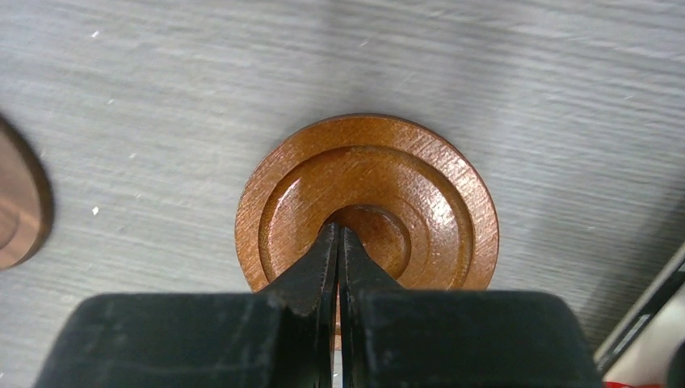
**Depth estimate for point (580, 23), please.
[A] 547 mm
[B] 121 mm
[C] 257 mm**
[B] 121 mm

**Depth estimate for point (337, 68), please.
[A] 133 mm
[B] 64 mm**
[A] 133 mm

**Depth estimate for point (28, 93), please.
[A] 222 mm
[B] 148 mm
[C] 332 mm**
[B] 148 mm

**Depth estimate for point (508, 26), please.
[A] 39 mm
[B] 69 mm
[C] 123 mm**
[C] 123 mm

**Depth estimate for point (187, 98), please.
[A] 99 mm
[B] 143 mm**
[B] 143 mm

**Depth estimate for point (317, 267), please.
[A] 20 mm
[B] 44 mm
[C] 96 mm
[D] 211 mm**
[C] 96 mm

